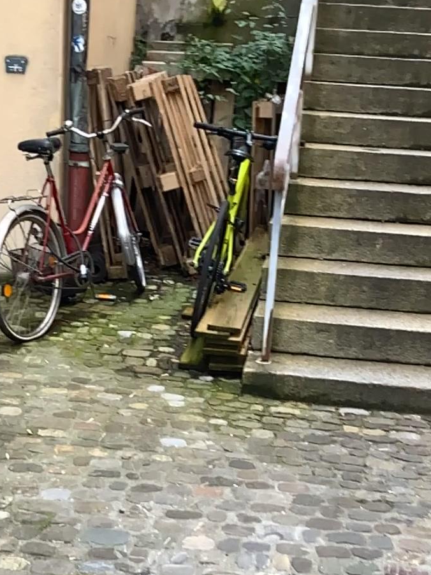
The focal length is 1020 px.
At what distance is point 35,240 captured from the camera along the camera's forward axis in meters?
4.90

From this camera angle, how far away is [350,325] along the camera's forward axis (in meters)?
4.67

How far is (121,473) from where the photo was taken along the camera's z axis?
350 cm

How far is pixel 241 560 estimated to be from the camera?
297cm

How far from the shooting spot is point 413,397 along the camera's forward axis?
4369mm

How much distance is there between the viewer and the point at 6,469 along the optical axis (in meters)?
3.49

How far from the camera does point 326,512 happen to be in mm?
3314
